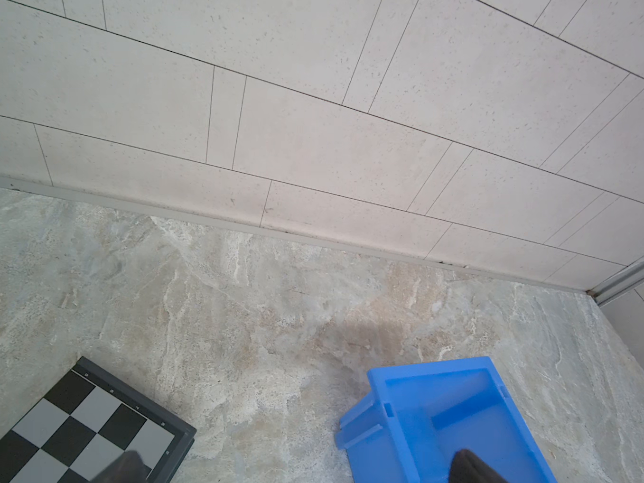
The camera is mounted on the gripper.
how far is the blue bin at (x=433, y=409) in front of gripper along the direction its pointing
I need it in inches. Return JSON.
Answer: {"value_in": 8.1}
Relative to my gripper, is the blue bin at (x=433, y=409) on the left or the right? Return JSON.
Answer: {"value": "right"}
